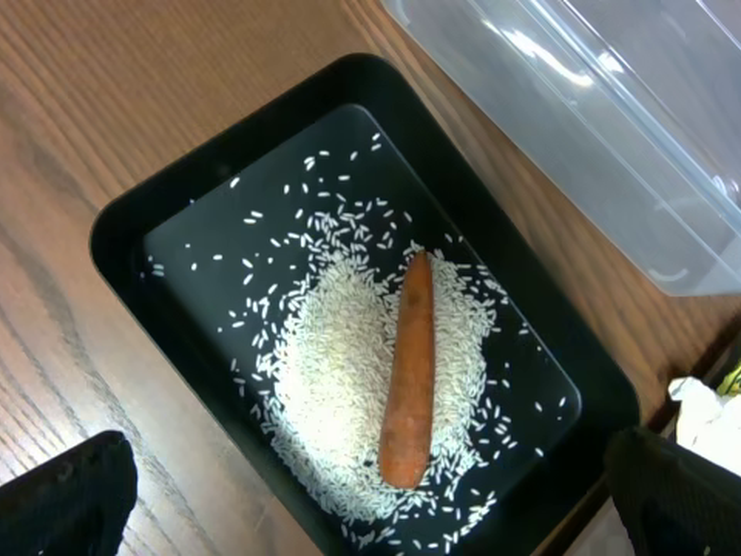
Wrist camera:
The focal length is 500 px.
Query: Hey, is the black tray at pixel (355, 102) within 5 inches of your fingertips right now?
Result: nope
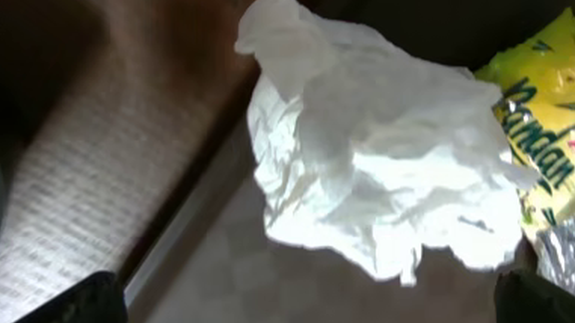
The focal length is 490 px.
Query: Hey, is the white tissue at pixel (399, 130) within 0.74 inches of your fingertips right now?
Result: nope
